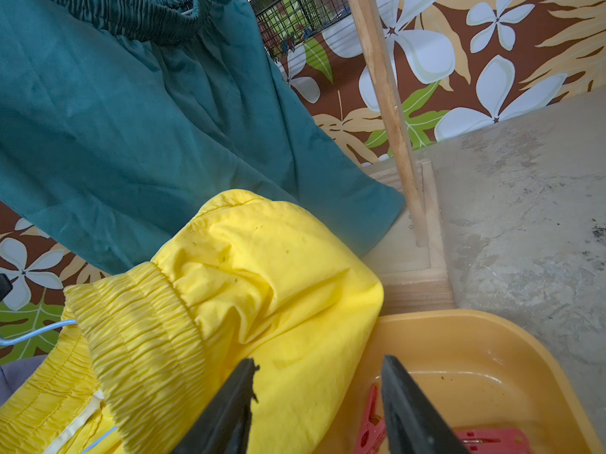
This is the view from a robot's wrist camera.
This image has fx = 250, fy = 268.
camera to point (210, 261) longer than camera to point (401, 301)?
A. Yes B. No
B
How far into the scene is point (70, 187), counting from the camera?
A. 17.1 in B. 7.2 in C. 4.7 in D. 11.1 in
B
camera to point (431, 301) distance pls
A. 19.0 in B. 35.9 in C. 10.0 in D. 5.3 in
C
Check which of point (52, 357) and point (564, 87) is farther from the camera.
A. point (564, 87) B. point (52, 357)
A
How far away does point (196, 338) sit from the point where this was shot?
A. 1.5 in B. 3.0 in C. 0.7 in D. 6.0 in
D
